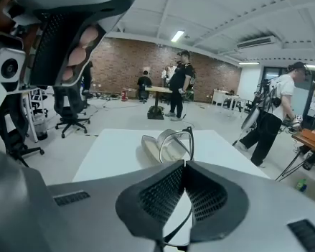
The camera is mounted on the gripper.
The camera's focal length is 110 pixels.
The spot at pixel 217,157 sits 1.2 ft from the camera.
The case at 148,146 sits 1.2 ft from the camera.
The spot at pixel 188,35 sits 9.3 ft from the camera.
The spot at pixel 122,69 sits 13.4 ft from the camera.
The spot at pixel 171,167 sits 0.3 ft from the camera.
